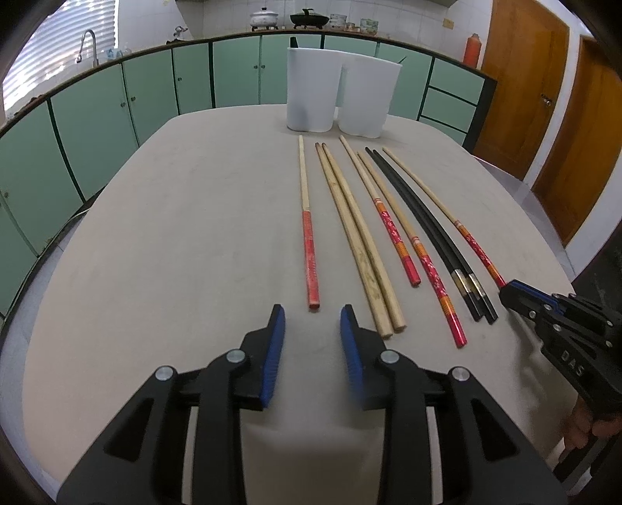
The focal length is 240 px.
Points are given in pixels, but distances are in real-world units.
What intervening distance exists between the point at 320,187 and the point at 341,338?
14.0 cm

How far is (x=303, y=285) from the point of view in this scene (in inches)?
5.59

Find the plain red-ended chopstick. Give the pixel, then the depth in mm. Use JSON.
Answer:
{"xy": [309, 241], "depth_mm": 160}

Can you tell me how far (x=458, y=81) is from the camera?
3.354ft

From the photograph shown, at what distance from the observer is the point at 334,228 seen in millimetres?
176

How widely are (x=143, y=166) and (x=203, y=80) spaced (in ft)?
6.192

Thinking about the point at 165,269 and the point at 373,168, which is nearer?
the point at 165,269

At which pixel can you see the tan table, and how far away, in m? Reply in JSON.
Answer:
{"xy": [175, 233], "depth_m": 0.162}

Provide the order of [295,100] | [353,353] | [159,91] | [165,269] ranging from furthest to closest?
[159,91] > [295,100] > [165,269] > [353,353]

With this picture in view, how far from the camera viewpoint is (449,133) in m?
1.324

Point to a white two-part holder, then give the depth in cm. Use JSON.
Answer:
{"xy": [313, 91], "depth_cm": 25.5}

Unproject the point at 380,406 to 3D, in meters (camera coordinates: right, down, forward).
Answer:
(0.023, 0.050, 0.065)

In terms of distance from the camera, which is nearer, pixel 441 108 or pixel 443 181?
pixel 443 181

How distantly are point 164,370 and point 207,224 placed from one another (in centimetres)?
12.6

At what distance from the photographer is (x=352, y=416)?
9.4cm

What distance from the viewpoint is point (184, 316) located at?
0.397ft

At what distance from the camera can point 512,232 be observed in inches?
7.97

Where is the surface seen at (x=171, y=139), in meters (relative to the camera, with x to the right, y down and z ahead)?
(-0.212, -0.174, 0.284)

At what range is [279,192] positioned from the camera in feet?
0.659

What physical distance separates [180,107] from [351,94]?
1731 mm
